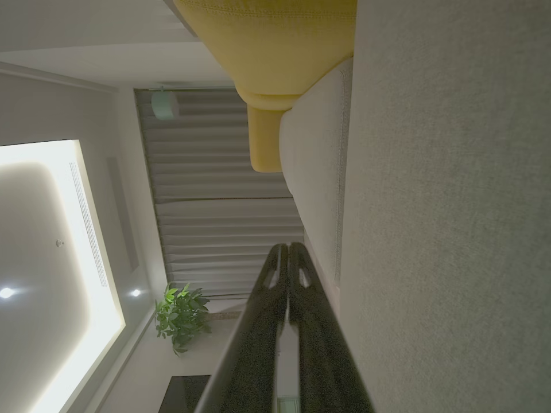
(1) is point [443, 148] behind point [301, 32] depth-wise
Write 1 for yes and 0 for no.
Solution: 0
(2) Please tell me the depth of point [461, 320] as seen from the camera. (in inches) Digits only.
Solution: 6.3
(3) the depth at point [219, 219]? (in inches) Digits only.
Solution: 160.9
